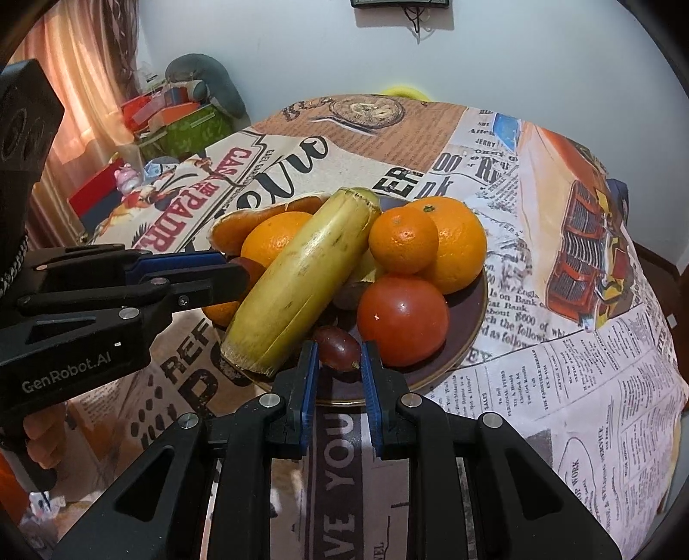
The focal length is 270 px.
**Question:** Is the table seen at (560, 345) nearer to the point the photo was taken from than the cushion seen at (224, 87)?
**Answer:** yes

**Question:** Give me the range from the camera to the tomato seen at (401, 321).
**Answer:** roughly 116 millimetres

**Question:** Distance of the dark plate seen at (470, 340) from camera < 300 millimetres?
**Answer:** yes

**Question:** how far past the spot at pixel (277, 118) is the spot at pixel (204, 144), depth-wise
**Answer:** roughly 764 millimetres

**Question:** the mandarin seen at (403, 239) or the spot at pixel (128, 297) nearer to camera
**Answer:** the spot at pixel (128, 297)

